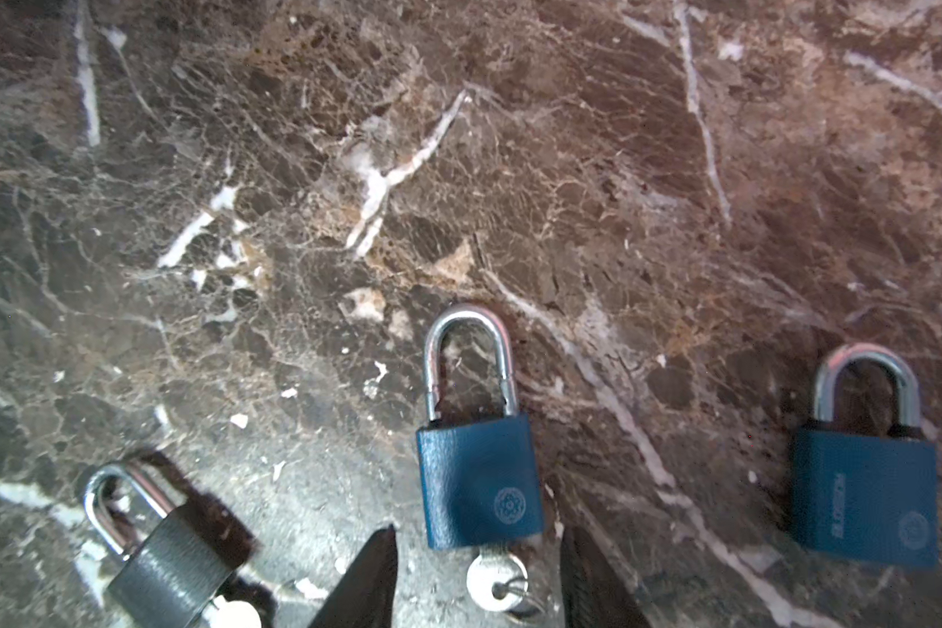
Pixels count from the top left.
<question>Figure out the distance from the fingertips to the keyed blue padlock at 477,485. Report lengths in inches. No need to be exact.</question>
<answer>1 in.</answer>
